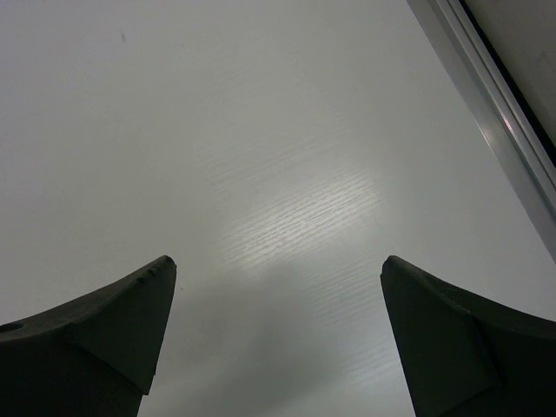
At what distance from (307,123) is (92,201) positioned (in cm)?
20.6

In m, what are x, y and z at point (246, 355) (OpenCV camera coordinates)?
(-0.030, 0.122, 0.287)

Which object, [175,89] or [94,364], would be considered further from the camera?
[175,89]

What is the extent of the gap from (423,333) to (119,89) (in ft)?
1.069

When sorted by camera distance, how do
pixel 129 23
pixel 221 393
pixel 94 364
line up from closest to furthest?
pixel 94 364, pixel 221 393, pixel 129 23

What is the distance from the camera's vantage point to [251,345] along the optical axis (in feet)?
0.946

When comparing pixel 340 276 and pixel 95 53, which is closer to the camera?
pixel 340 276

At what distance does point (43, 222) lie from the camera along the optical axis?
299 millimetres

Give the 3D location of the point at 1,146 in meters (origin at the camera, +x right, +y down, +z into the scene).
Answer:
(-0.256, -0.059, 0.307)

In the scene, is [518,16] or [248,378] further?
[518,16]

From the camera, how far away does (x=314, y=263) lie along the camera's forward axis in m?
0.299

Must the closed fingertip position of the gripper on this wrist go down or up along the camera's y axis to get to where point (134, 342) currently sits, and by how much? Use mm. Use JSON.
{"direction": "down", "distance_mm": 18}

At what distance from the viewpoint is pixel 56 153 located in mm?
308

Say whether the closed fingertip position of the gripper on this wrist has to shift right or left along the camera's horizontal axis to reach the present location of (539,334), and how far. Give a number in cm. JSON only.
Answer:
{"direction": "right", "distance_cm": 5.1}

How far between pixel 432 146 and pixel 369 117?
64mm

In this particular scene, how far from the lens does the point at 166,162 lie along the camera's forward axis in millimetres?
309

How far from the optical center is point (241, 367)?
0.286 metres

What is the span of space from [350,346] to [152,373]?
20.6 cm

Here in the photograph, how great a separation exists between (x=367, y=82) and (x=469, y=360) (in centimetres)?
29.1

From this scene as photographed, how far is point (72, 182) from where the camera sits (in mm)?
304

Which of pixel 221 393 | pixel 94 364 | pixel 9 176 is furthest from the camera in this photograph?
pixel 9 176

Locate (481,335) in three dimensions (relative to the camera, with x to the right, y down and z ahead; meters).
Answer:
(0.044, 0.028, 0.075)

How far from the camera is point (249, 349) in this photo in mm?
288

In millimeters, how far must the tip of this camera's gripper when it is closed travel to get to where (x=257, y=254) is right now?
152

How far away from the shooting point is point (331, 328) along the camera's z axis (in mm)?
291

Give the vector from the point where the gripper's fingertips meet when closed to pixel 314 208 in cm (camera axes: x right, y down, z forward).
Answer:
(3.1, -2.5, 15.7)

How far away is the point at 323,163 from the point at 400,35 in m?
0.152
